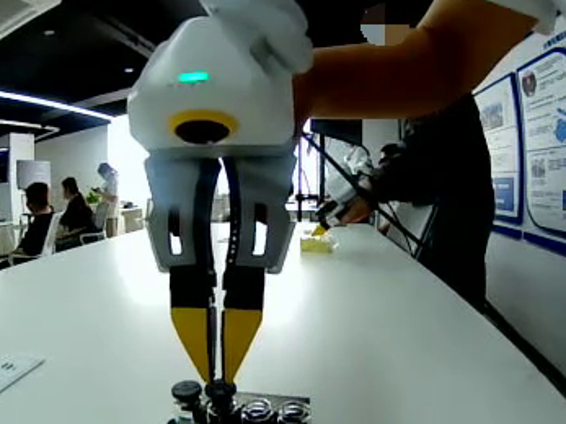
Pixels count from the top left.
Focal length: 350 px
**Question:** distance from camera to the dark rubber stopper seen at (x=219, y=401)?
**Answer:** Roughly 17.4 cm.

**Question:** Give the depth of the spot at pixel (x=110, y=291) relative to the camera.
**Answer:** Roughly 56.7 cm from the viewpoint.

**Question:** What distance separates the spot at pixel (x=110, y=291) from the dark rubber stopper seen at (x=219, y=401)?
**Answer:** Around 48.5 cm, point to point.

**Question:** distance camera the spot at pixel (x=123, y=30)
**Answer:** I'd estimate 325.6 cm.

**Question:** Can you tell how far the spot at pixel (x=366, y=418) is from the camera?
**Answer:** 23.5 cm, roughly.

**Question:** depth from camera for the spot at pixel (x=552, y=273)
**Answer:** It's about 160.3 cm away.

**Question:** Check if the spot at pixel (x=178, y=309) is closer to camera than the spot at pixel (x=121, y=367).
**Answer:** yes

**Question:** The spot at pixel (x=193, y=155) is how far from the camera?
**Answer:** Somewhere near 19.4 cm.

